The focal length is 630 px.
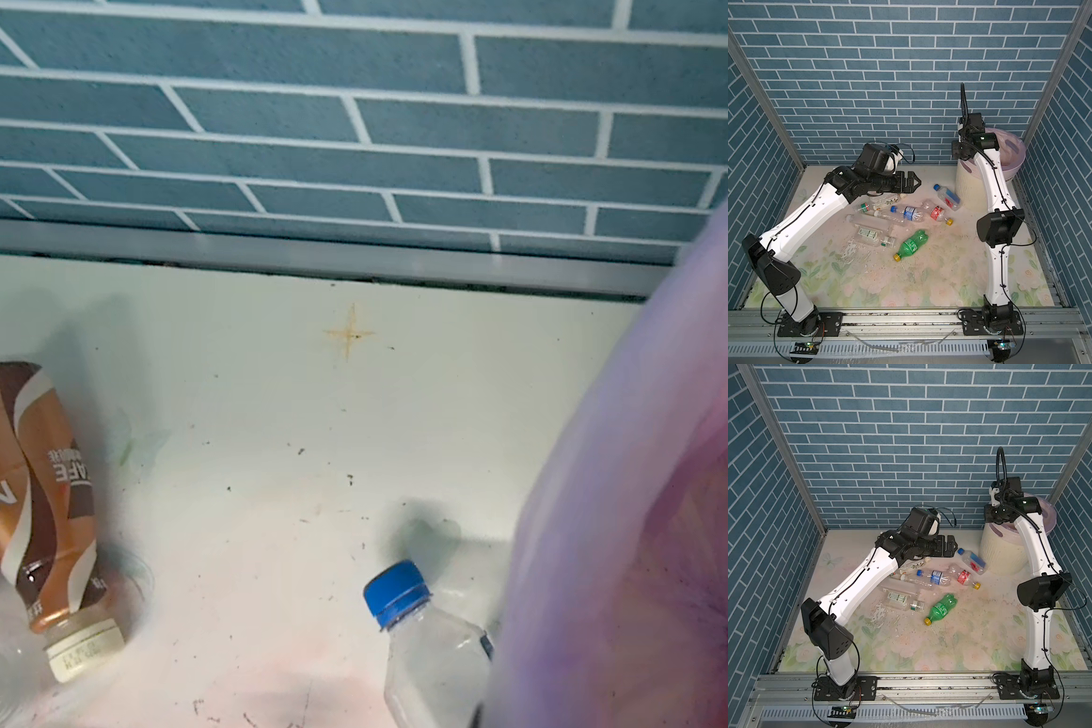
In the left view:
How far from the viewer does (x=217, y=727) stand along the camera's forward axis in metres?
0.375

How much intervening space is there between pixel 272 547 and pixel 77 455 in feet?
0.401

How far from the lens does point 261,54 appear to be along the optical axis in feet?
1.029

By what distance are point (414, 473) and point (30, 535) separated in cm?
20.1

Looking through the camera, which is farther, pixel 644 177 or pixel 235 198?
pixel 235 198

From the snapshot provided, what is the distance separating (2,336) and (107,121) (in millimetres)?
171

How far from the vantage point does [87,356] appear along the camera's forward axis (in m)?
0.468

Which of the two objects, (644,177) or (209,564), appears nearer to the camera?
(644,177)

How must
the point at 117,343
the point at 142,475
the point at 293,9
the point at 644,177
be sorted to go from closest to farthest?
the point at 293,9 < the point at 644,177 < the point at 142,475 < the point at 117,343

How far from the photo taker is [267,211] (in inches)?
17.95

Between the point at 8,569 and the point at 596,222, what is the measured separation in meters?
0.374

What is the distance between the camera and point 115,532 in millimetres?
425

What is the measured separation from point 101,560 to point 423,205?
0.276m

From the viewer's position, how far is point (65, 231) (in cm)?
51.8

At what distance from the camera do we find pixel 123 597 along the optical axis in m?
0.411

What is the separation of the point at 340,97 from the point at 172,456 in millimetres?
229

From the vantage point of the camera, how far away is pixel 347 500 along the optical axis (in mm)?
393

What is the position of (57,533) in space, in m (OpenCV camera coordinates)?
(-0.156, 0.085, 0.388)

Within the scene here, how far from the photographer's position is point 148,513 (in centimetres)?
42.3

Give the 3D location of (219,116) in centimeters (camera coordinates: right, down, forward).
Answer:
(-7.1, -12.2, 36.8)

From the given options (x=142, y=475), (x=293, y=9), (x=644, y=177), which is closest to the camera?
(x=293, y=9)

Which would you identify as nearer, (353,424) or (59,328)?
(353,424)

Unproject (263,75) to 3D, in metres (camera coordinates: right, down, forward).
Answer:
(-0.043, -0.129, 0.326)
